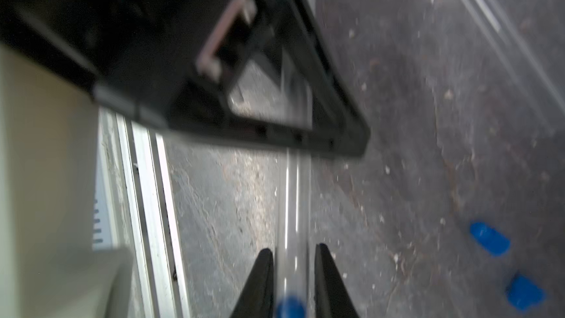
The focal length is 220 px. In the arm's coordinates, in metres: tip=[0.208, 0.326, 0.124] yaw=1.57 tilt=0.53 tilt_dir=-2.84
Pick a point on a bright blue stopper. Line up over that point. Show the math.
Bright blue stopper: pixel (526, 295)
Where the gripper would land: (313, 204)
Offset right in the image ≈ 0.157 m
Offset up in the image ≈ -0.052 m
Image right, in the arm's axes = (cos(yaw), sin(yaw)) = (cos(1.57), sin(1.57)) = (0.001, 1.000)
Image up, in the arm's axes = (-sin(yaw), cos(yaw)) = (-1.000, 0.001)
Move = offset right × image right + offset up × image up = 0.157 × (0.001, 1.000) + (-0.052) × (-1.000, 0.001) = (0.052, 0.157) m
Goal = tip + move = (0.208, 0.326) + (0.052, 0.157) = (0.260, 0.483) m
Length of the move = √(0.052² + 0.157²) = 0.165 m
Lined up to begin with (within 0.02 m)? 0.165 ≥ 0.02, so no
